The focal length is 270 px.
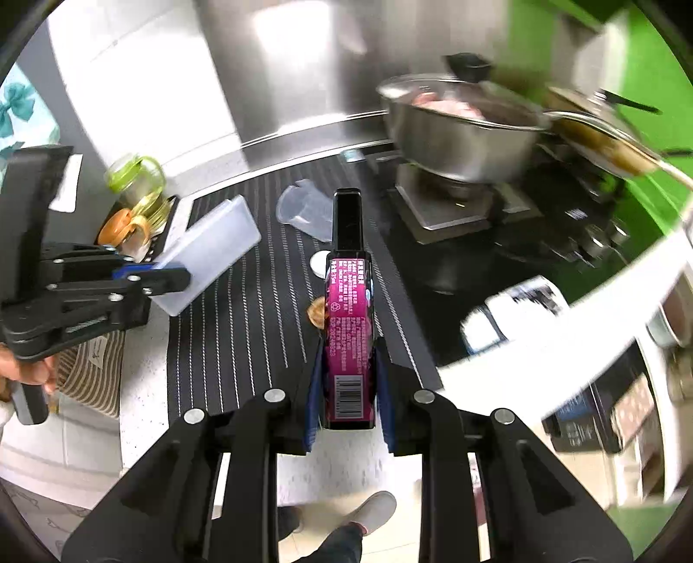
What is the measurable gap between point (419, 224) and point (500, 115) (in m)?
0.208

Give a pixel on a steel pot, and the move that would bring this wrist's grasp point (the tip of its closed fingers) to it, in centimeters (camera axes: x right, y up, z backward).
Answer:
(459,130), offset (11.0, 18.4, -8.6)

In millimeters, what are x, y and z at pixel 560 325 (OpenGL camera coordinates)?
(254, -54, -238)

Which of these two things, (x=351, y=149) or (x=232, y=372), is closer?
(x=232, y=372)

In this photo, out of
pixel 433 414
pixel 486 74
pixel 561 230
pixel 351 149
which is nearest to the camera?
pixel 433 414

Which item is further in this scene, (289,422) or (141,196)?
(141,196)

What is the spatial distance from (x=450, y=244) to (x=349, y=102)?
13.06 inches

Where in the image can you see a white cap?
(318, 262)

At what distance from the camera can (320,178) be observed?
430mm

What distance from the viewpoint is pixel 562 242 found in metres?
0.295

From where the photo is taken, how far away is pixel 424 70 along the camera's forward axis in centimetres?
38.2

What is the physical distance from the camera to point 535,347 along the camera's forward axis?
0.762ft

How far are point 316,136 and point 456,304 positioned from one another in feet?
1.300

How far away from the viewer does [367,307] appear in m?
0.116

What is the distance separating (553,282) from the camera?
0.264m

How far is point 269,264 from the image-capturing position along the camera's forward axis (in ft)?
1.098

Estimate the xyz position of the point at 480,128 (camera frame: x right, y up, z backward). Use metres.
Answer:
(0.129, 0.146, -0.203)

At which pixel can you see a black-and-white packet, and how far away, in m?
(516, 312), 0.252 m

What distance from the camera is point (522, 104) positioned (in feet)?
0.794

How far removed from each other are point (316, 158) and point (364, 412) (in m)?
0.477
